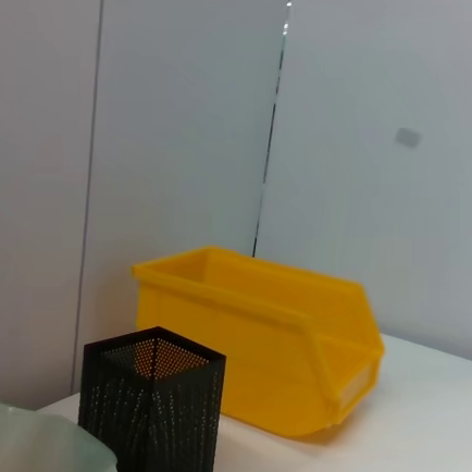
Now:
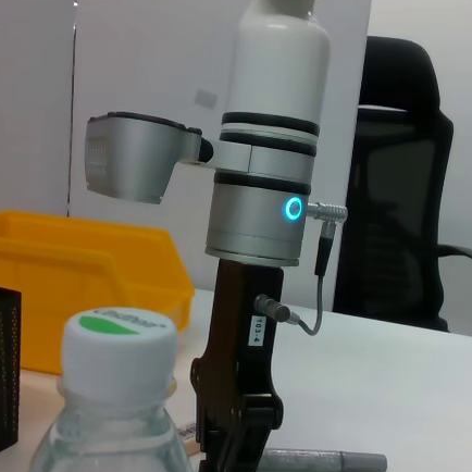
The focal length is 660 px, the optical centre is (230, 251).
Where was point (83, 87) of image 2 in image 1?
[283, 121]
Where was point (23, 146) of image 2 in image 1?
[223, 180]
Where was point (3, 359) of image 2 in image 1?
[205, 419]
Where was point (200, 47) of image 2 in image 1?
[408, 85]
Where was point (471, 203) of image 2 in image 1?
out of view
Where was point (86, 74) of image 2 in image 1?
[287, 108]
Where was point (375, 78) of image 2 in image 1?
out of view
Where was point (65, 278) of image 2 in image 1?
[261, 332]
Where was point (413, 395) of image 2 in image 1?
out of view
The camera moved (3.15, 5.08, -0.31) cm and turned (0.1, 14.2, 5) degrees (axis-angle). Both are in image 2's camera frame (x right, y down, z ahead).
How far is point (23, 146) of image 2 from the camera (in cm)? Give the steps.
In image 1: (223, 180)
Lens distortion: small
Corrected for the turn = (223, 180) rotated by (-0.1, -14.2, -5) degrees = (49, 187)
Shift in y = 187 - 146 = 41 px
Pixels from centre = 187 - 251 = -64 px
Depth = (focal length * move down - pixels from centre * move ahead) / shift = (660 * 5.08 - (-64) * (-0.31)) / 41 = (3352.8 - 19.84) / 41 = 3332.96 / 41 = 81.3 cm
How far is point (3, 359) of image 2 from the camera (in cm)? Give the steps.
In image 1: (205, 419)
Lens distortion: small
Corrected for the turn = (205, 419) rotated by (-0.1, -14.2, -5) degrees = (52, 436)
Shift in y = 436 - 359 = 77 px
Pixels from centre = 436 - 251 = 185 px
Depth = (focal length * move down - pixels from centre * move ahead) / shift = (660 * 5.08 - 185 * (-0.31)) / 77 = (3352.8 - (-57.35)) / 77 = 3410.15 / 77 = 44.3 cm
